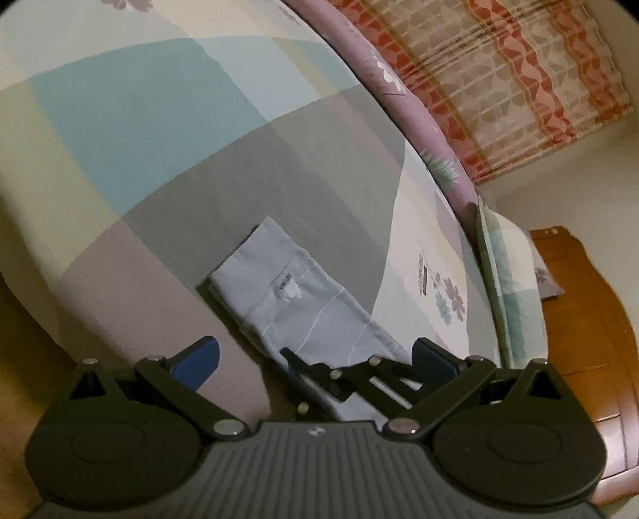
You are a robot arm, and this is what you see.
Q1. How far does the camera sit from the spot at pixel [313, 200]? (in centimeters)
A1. roughly 33.6cm

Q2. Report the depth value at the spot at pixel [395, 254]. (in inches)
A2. roughly 17.6in

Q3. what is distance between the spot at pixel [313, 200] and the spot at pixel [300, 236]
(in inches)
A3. roughly 2.5in

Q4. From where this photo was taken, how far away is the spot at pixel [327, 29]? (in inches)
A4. roughly 29.0in

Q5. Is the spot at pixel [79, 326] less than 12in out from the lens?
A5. yes

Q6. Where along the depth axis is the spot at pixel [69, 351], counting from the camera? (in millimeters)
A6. roughly 118mm

